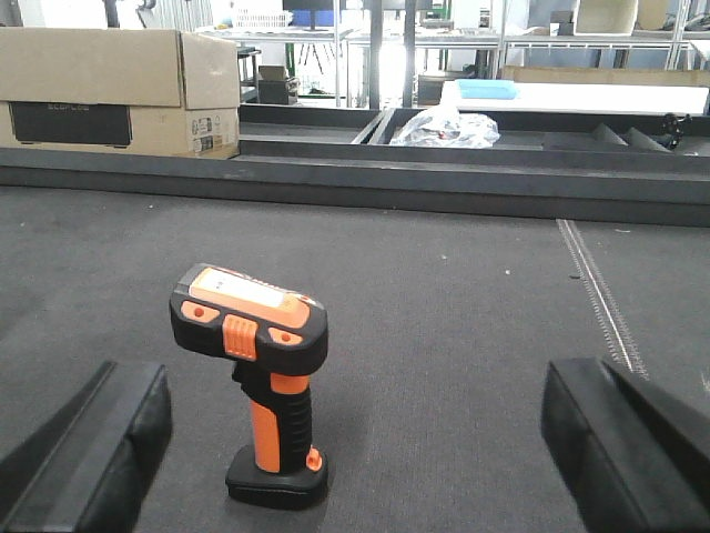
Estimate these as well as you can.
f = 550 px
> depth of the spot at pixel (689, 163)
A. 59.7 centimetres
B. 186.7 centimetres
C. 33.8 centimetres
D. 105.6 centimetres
D
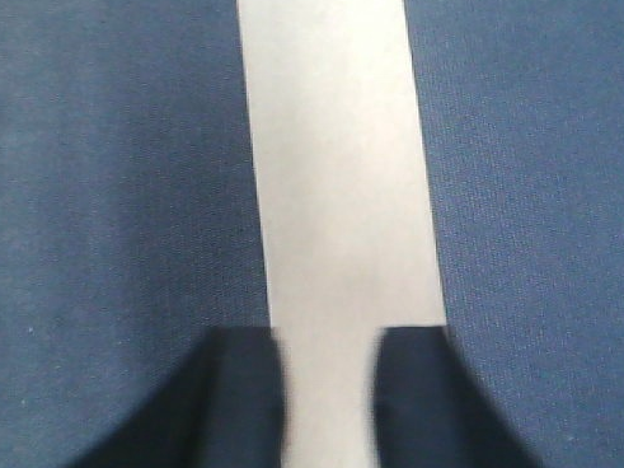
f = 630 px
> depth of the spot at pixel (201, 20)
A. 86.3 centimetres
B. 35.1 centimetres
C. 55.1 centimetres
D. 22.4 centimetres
B
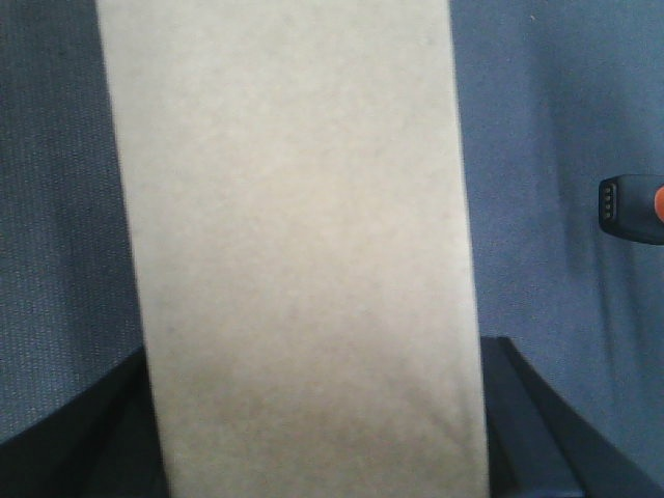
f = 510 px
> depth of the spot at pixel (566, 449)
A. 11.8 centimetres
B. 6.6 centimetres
B
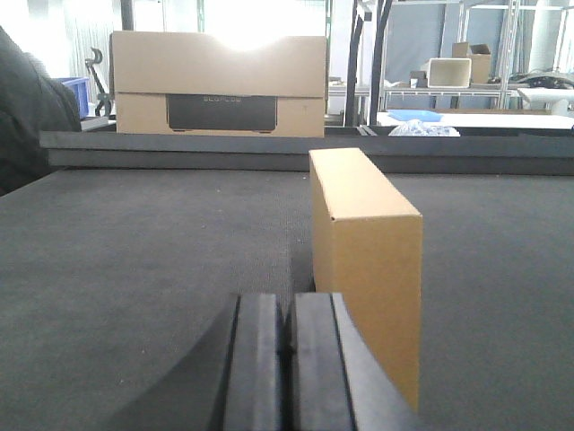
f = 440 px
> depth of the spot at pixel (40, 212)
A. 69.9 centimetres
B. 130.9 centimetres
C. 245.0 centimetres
A
